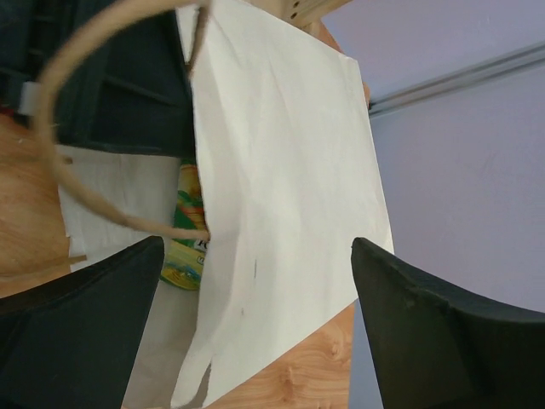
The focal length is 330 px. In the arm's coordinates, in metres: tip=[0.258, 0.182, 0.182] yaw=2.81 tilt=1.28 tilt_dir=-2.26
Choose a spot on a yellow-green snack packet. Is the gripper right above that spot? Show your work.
Yellow-green snack packet: pixel (190, 248)
Going straight down, the gripper lands at: (186, 253)
Gap right in the image: about 0.063 m
Gap up in the image: about 0.014 m
Image right, in the arm's axes = (cos(yaw), sin(yaw)) = (cos(2.81), sin(2.81)) = (-0.946, 0.326)
Image up, in the arm's axes = (-sin(yaw), cos(yaw)) = (-0.326, -0.946)
Move = gap right * image right + gap up * image up = 0.063 * (-0.946, 0.326) + 0.014 * (-0.326, -0.946) = (-0.064, 0.007) m
Goal = tip + move = (0.258, 0.182) + (-0.064, 0.007) = (0.194, 0.189) m
Distance to move = sqrt((-0.064)^2 + 0.007^2) = 0.064 m
Lined up (within 0.02 m)? 0.064 >= 0.02, so no
